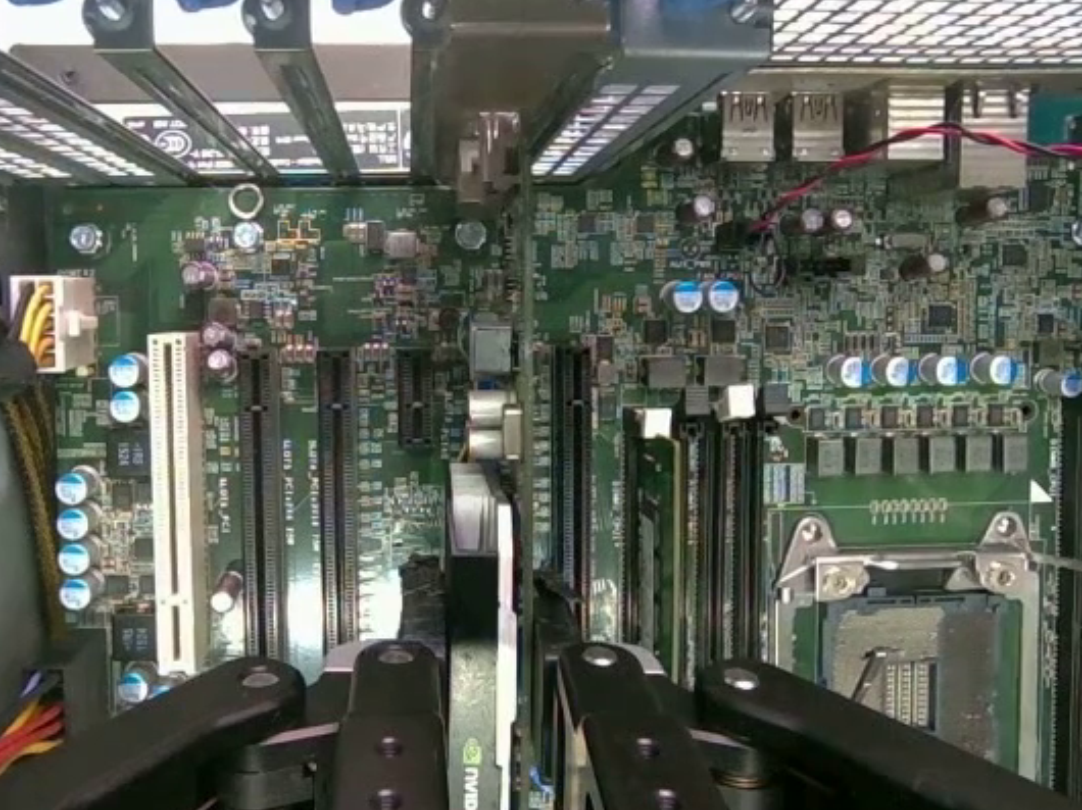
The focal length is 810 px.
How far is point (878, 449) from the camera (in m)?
0.218
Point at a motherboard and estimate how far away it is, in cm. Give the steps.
Position in the image: (795, 456)
Opposite edges: (57, 384), (1068, 465)
Span in the image = sqrt((1068 - 57)^2 + (465 - 384)^2) = 1014 px
Physical span ≈ 27.7 cm
Depth = focal length * physical span / span in the image = 810 * 27.7 / 1014 = 22.1 cm
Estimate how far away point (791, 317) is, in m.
0.217
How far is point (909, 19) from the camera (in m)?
0.152
